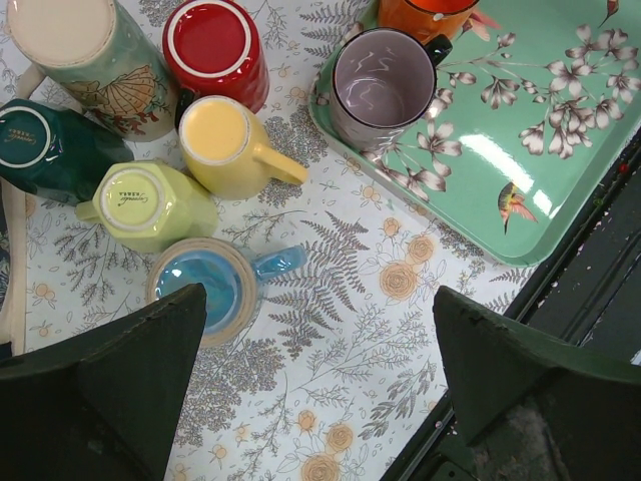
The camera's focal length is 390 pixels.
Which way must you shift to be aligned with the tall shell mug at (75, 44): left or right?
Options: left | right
left
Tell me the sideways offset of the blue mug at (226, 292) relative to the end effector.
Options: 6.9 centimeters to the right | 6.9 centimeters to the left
6.9 centimeters to the left
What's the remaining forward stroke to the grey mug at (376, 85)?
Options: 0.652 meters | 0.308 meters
0.308 meters
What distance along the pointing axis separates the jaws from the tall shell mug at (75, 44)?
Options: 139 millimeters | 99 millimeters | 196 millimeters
196 millimeters
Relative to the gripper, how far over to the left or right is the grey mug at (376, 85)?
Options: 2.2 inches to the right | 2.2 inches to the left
2.2 inches to the right
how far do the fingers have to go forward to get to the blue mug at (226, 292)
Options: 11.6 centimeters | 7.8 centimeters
7.8 centimeters
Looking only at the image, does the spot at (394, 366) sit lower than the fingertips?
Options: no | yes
yes
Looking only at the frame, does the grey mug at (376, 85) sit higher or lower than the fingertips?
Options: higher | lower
higher
